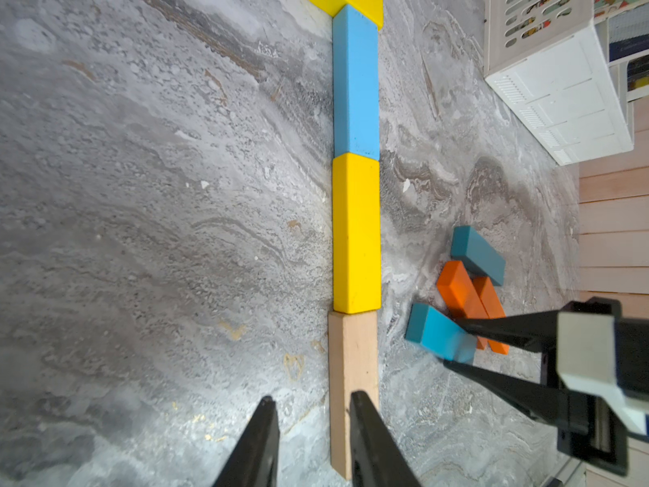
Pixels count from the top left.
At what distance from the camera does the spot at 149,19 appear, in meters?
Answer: 0.114 m or so.
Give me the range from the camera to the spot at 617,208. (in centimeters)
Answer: The camera is 57.8 cm from the spot at 617,208.
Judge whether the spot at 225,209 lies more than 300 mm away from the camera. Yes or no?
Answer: No.
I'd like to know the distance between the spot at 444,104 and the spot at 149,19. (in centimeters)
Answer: Around 24.2 cm.
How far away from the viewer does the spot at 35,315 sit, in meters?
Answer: 0.088 m or so.
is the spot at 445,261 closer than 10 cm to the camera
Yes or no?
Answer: No.
